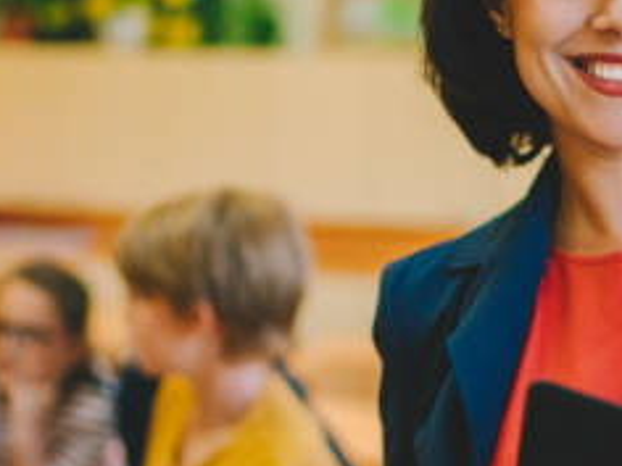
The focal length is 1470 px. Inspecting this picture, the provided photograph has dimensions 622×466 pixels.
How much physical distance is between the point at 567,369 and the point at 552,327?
0.04 metres

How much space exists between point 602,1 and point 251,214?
3.55 feet

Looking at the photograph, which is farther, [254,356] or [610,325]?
[254,356]

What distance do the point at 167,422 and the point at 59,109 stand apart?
12.1 ft

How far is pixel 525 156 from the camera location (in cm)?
124

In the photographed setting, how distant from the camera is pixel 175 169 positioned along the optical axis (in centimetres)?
543

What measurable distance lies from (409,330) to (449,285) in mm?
46

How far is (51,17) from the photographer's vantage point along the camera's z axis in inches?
228

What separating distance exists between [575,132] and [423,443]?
0.25m

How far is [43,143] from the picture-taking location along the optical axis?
222 inches

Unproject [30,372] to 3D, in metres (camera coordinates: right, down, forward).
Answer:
(-0.61, 0.30, 3.22)

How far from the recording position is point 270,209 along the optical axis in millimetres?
2059

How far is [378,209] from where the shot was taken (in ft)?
16.9

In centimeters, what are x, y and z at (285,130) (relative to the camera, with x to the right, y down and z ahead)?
(-9, -36, 526)

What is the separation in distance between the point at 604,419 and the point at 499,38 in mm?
452

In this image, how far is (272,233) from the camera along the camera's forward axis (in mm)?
2041

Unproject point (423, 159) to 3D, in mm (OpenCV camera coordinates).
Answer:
(387, -254, 5069)

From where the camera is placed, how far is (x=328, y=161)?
5.21 meters

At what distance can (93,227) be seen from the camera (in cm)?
591
